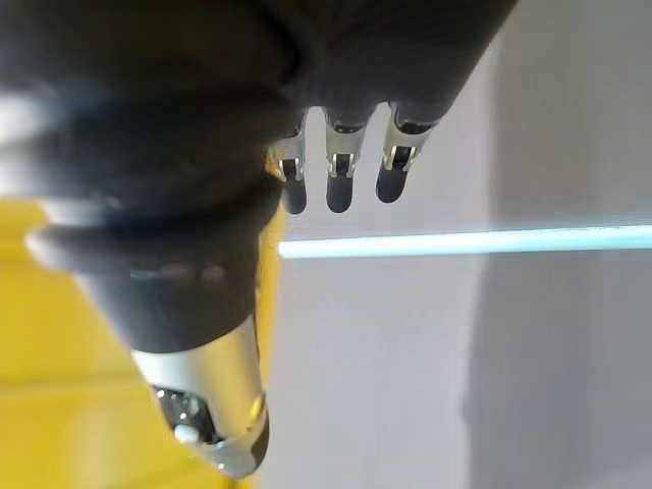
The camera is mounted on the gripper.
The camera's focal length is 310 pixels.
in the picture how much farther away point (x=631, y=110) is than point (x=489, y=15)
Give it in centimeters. 51.7 centimeters
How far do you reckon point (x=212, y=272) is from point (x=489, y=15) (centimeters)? 7.3 centimeters
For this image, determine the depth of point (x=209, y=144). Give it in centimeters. 4.5 centimeters
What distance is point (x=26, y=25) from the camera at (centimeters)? 3.4 centimeters
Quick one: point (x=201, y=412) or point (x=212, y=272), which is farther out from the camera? point (x=201, y=412)
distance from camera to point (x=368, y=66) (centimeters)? 6.2 centimeters
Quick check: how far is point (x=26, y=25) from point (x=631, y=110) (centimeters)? 87.8 centimeters
